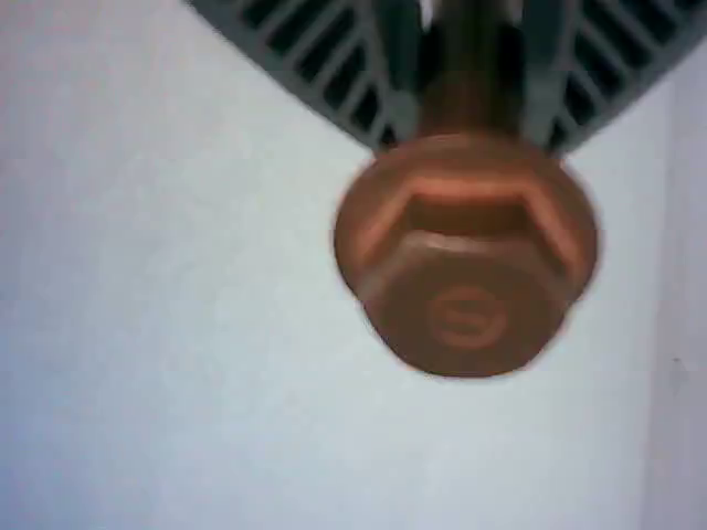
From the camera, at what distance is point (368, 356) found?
27.6 cm

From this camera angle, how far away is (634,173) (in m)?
0.272

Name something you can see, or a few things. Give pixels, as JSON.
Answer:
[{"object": "copper hex-head bolt", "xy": [464, 260]}]

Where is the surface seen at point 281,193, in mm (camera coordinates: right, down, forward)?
(-34, -36, 281)

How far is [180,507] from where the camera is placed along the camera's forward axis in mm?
278

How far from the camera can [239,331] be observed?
280mm

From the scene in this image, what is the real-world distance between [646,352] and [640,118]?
126 millimetres

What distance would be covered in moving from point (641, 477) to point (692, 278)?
10.9 centimetres

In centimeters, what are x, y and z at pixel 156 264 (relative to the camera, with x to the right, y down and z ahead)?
(-10.4, 0.3, 28.4)

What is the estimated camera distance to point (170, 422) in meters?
0.280

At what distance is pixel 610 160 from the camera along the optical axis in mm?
273

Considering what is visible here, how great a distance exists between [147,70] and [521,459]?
300 mm

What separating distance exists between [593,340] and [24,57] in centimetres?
36.1

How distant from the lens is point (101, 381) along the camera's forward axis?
28.4cm

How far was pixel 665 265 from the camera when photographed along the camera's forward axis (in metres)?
0.270
